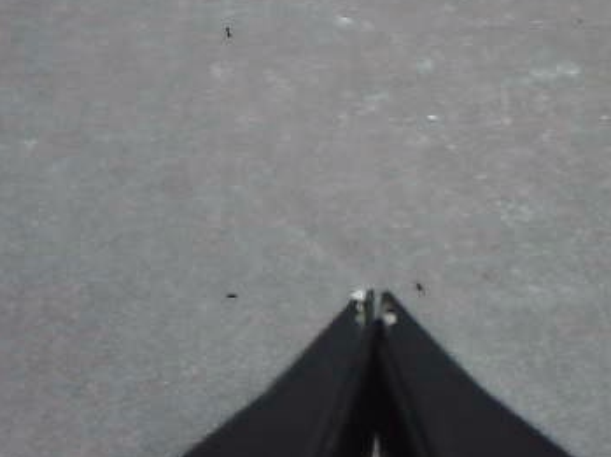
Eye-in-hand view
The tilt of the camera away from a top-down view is 52 degrees.
